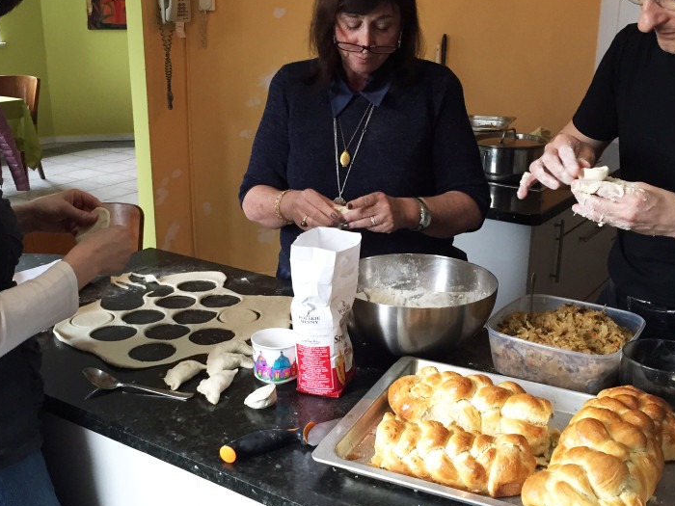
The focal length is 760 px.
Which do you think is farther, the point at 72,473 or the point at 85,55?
the point at 85,55

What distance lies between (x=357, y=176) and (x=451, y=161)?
236 millimetres

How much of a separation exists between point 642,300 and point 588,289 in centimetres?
174

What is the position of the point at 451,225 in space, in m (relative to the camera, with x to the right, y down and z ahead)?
(0.27, -0.07, 1.80)

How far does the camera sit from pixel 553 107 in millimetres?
4284

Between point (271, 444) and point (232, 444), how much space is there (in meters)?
0.06

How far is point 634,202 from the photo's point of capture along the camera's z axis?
125 centimetres

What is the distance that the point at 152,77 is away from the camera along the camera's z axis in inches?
124

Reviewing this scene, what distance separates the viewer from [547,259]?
2864 millimetres

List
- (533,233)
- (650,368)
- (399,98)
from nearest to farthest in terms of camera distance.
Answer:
1. (650,368)
2. (399,98)
3. (533,233)

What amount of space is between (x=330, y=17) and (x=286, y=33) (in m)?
1.80

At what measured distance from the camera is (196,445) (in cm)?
114

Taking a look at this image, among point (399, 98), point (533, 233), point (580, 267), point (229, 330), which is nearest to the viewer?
point (229, 330)

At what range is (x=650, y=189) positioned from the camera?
1.25m

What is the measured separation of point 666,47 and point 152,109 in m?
2.19

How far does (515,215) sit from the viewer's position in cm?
262

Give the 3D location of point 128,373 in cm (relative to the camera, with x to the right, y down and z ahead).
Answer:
(-38, 22, 137)

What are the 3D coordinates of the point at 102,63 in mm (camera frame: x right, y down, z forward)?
(-2647, -2141, 8453)

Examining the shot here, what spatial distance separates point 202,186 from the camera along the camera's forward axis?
3.47 meters

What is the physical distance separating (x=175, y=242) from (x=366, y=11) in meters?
1.95

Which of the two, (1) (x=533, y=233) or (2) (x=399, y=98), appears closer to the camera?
(2) (x=399, y=98)

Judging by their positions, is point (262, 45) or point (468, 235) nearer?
point (468, 235)

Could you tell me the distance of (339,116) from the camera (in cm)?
188
